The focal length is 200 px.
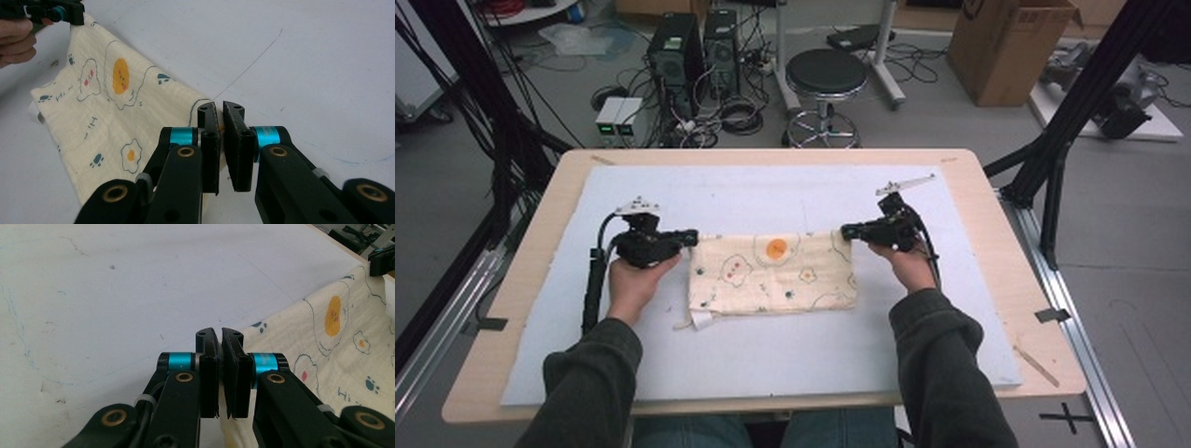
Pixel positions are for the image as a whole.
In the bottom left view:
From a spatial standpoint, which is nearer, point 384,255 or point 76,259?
point 76,259

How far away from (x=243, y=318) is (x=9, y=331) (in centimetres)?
20.2

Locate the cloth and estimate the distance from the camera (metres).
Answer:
(320, 346), 0.207 metres

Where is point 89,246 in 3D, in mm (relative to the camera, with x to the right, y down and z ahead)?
(-123, -102, 226)

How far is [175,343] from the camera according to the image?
7.00 inches

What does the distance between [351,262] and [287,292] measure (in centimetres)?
27.7

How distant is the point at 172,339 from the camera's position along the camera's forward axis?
179mm

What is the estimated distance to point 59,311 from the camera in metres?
0.165

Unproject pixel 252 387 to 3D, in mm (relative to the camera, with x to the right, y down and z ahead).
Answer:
(22, 20, 80)

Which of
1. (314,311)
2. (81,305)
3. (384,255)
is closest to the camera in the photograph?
(81,305)

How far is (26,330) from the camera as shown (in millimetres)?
147

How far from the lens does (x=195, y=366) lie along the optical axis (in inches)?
3.24

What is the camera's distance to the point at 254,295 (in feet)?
0.842

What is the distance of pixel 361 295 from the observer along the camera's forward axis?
9.52 inches

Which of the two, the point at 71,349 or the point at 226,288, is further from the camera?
the point at 226,288

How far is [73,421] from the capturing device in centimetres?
12.1

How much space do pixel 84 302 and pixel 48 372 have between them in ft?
0.229

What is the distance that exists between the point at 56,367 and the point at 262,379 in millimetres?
138
